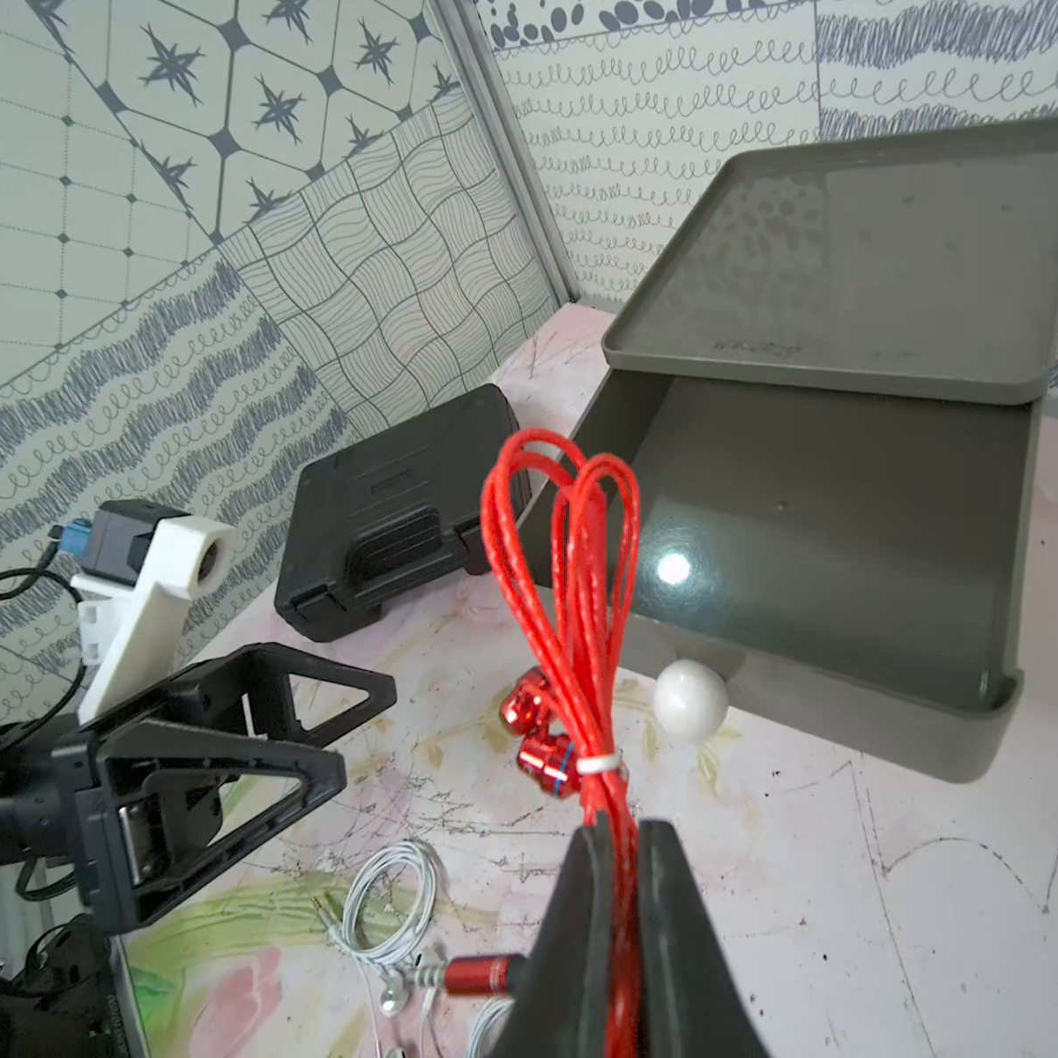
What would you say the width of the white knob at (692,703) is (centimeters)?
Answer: The span of the white knob at (692,703) from edge to edge is 2.8 cm.
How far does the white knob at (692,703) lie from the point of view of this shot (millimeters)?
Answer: The white knob at (692,703) has a depth from the camera of 218 mm.
